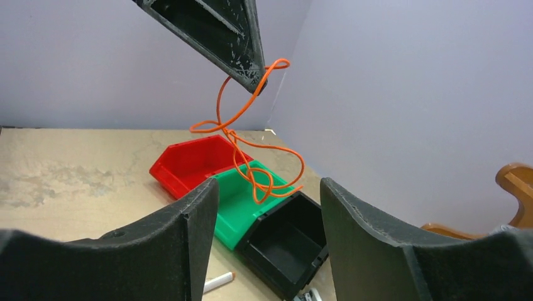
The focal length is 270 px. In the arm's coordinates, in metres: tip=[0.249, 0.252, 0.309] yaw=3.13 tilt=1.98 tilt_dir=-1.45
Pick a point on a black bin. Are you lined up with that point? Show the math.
Black bin: at (282, 248)
Where the gripper would land if lowered vertically: below the picture
Offset right in the picture ≈ 0.114 m
Offset up in the picture ≈ 0.257 m
Picture right, in the arm's axes = (cos(yaw), sin(yaw)) = (cos(3.13), sin(3.13)) = (-1.000, 0.012)
Picture up, in the arm's axes = (-sin(yaw), cos(yaw)) = (-0.012, -1.000)
Move = offset right · picture right + offset up · picture up = 0.114 · (-1.000, 0.012) + 0.257 · (-0.012, -1.000) = (-0.117, -0.256) m
New position = tip + move = (0.249, 0.252) + (-0.117, -0.256) = (0.132, -0.004) m
Distance to move = √((-0.117)² + (-0.256)²) = 0.281 m
Lined up (within 0.02 m)? 0.281 ≥ 0.02, so no
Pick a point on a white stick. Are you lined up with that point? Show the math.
White stick: at (226, 278)
Where the gripper would land if lowered vertically: below the picture
Offset right in the picture ≈ 0.017 m
Offset up in the picture ≈ 0.161 m
Picture right, in the arm's axes = (cos(yaw), sin(yaw)) = (cos(3.13), sin(3.13)) = (-1.000, 0.012)
Picture up, in the arm's axes = (-sin(yaw), cos(yaw)) = (-0.012, -1.000)
Move = offset right · picture right + offset up · picture up = 0.017 · (-1.000, 0.012) + 0.161 · (-0.012, -1.000) = (-0.019, -0.161) m
New position = tip + move = (0.249, 0.252) + (-0.019, -0.161) = (0.230, 0.091) m
Distance to move = √((-0.019)² + (-0.161)²) = 0.162 m
Lined up (within 0.02 m)? 0.162 ≥ 0.02, so no
